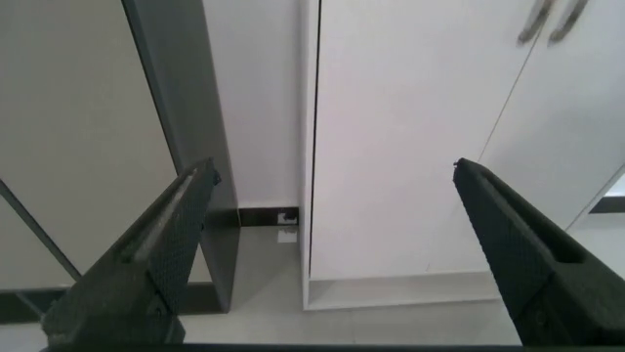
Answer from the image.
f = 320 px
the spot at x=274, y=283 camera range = 65 cm
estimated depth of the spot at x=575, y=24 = 33 cm
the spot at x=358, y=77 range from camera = 35 cm
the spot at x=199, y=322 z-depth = 60 cm
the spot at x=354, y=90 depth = 37 cm
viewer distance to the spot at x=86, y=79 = 34 cm
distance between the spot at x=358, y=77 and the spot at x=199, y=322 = 52 cm
